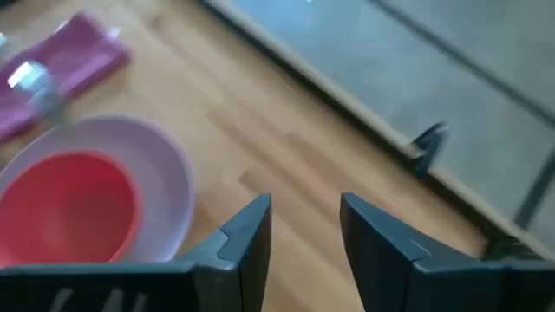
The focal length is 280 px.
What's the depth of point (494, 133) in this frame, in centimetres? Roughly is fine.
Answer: 149 centimetres or so.
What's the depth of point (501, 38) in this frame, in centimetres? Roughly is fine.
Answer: 173 centimetres or so.
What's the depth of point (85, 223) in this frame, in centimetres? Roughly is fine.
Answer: 36 centimetres or so.
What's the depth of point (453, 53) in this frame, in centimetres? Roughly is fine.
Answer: 166 centimetres or so.
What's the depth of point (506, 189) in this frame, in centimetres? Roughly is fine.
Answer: 138 centimetres or so.
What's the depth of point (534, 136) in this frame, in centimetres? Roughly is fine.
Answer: 150 centimetres or so.
